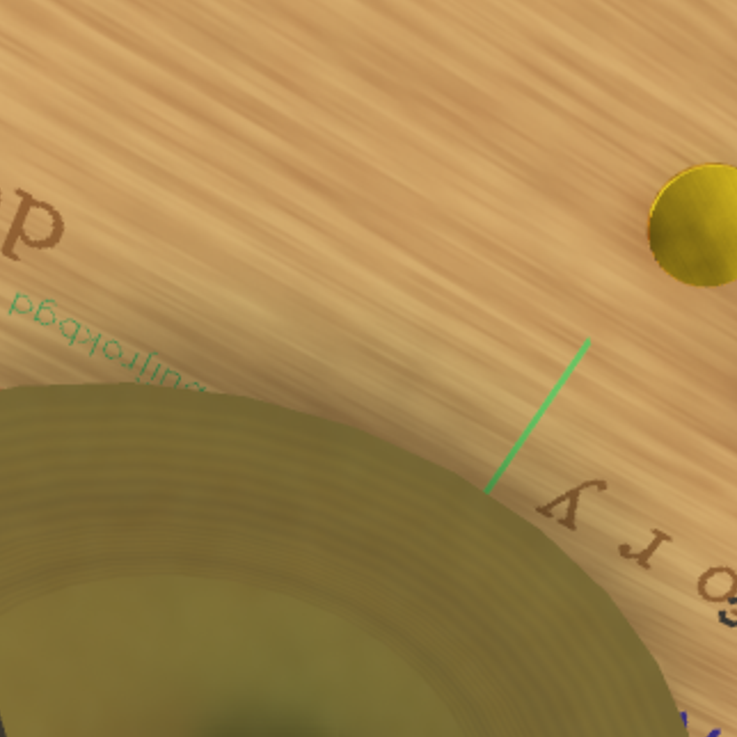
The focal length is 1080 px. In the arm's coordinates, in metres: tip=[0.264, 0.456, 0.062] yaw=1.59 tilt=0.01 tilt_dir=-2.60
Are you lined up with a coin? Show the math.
Coin: at (710, 225)
Going straight down, the gripper lands at: (463, 496)
Offset right in the picture ≈ 0.040 m
Offset up in the picture ≈ 0.040 m
Picture right, in the arm's axes = (cos(yaw), sin(yaw)) = (cos(1.59), sin(1.59)) = (-0.019, 1.000)
Picture up, in the arm's axes = (-sin(yaw), cos(yaw)) = (-1.000, -0.019)
Move = offset right × picture right + offset up × picture up = 0.040 × (-0.019, 1.000) + 0.040 × (-1.000, -0.019) = (-0.041, 0.039) m
New position = tip + move = (0.264, 0.456) + (-0.041, 0.039) = (0.223, 0.495) m
Distance to move = √((-0.041)² + 0.039²) = 0.057 m
Lined up (within 0.02 m)? 0.057 ≥ 0.02, so no
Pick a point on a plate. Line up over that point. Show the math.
Plate: at (271, 625)
Going straight down, the gripper lands at: (463, 496)
Offset right in the picture ≈ -0.037 m
Offset up in the picture ≈ -0.032 m
Picture right, in the arm's axes = (cos(yaw), sin(yaw)) = (cos(1.59), sin(1.59)) = (-0.019, 1.000)
Picture up, in the arm's axes = (-sin(yaw), cos(yaw)) = (-1.000, -0.019)
Move = offset right × picture right + offset up × picture up = -0.037 × (-0.019, 1.000) + (-0.032) × (-1.000, -0.019) = (0.033, -0.036) m
New position = tip + move = (0.264, 0.456) + (0.033, -0.036) = (0.297, 0.420) m
Distance to move = √(0.033² + (-0.036)²) = 0.049 m
Lined up already (within 0.02 m)? 0.049 ≥ 0.02, so no
